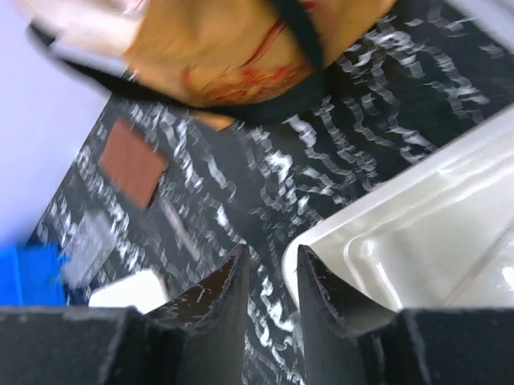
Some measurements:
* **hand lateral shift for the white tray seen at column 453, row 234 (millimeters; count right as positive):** +184
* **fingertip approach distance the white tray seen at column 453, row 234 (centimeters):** 12.3
